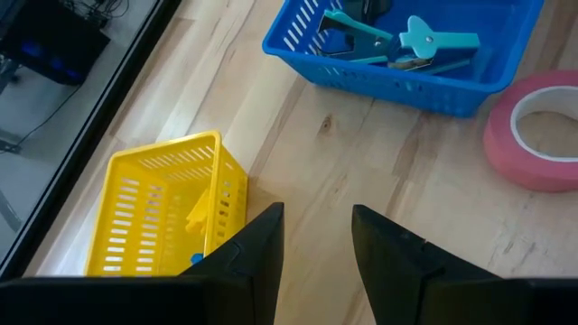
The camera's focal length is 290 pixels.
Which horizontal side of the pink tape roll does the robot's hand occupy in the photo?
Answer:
Left.
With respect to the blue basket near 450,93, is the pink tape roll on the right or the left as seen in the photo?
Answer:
Right.
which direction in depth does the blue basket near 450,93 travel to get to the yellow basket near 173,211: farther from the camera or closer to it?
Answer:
Farther.
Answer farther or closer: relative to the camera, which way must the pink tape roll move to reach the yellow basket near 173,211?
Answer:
Farther.
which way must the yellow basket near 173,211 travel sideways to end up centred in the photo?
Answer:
Right.
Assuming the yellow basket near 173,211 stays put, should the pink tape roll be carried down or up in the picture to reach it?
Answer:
Down.
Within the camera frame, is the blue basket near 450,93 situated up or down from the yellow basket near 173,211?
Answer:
Up.
